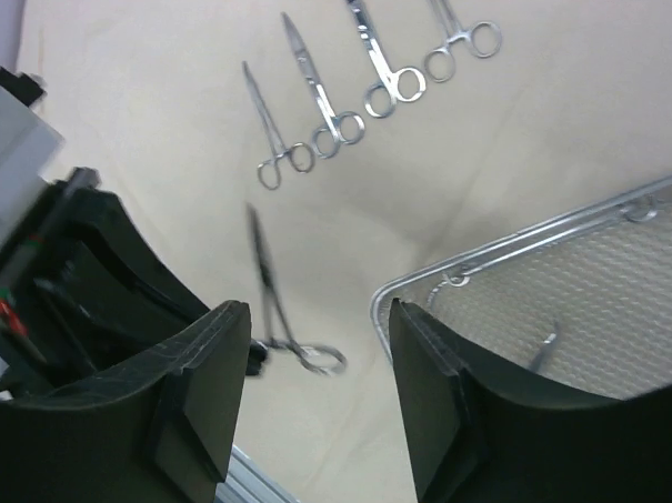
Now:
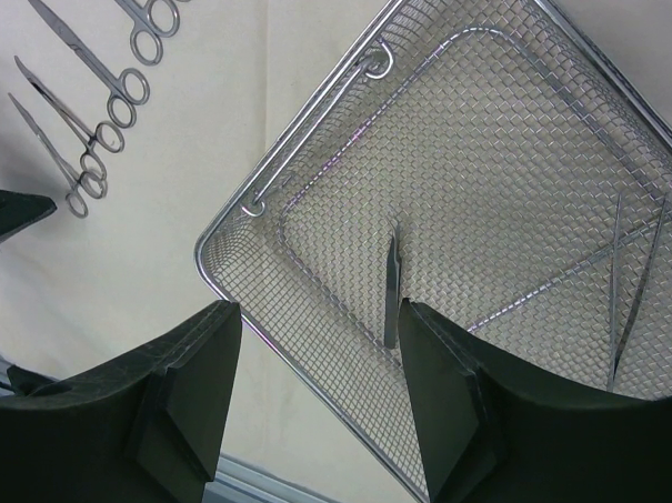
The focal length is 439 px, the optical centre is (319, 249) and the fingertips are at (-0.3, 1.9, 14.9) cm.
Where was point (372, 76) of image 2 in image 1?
[632, 219]
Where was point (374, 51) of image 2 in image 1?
[641, 202]
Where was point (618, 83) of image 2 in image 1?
out of view
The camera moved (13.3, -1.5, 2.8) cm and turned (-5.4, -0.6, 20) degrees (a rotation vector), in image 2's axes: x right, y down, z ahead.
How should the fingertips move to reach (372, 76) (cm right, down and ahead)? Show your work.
In image 1: (632, 219)
Lens distortion: small
With the camera's turn undone = (632, 219) rotated by (5.4, 0.6, -20) degrees = (609, 68)
Disparity in x = 609 − 372 = 237 px
Pixels from centre = 609 − 319 = 290 px
Depth = (focal length × move right − pixels from centre × move ahead) / disparity = (439 × 13.3 − 290 × 2.8) / 237 = (5838.7 − 812) / 237 = 5026.7 / 237 = 21.2 cm
Right of the camera = (x − centre x) × depth / focal length = (372 − 319) × 21.2 / 439 = 2.6 cm
Down from the camera = (y − centre y) × depth / focal length = (76 − 249) × 21.2 / 439 = -8.4 cm
Offset = (right, down, depth) − fingertips = (2.6, -8.4, 21.2) − (-0.3, 1.9, 14.9) = (2.9, -10.3, 6.3) cm
If I closed now, would that point be between the fingertips? no
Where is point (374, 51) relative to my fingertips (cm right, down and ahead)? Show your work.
In image 1: (641, 202)
Lens distortion: small
With the camera's turn undone = (641, 202) rotated by (5.4, 0.6, -20) degrees = (613, 47)
Disparity in x = 613 − 374 = 239 px
Pixels from centre = 613 − 319 = 294 px
Depth = (focal length × move right − pixels from centre × move ahead) / disparity = (439 × 13.3 − 294 × 2.8) / 239 = (5838.7 − 823.2) / 239 = 5015.5 / 239 = 21.0 cm
Right of the camera = (x − centre x) × depth / focal length = (374 − 319) × 21.0 / 439 = 2.6 cm
Down from the camera = (y − centre y) × depth / focal length = (51 − 249) × 21.0 / 439 = -9.5 cm
Offset = (right, down, depth) − fingertips = (2.6, -9.5, 21.0) − (-0.3, 1.9, 14.9) = (2.9, -11.4, 6.1) cm
If I closed now, would that point be between the fingertips? no
